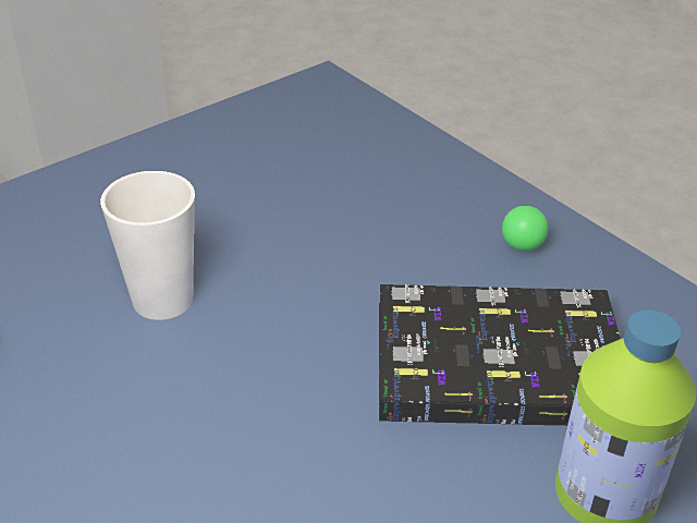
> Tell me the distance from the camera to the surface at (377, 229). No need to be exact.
878 mm
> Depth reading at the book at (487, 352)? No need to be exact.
729 mm
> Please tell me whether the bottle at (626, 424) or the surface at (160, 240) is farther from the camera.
the surface at (160, 240)
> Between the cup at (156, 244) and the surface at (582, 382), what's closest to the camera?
the surface at (582, 382)
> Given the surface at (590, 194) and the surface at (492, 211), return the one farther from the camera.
the surface at (590, 194)
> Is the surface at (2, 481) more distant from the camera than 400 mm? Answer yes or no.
yes
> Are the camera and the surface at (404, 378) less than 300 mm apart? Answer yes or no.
no
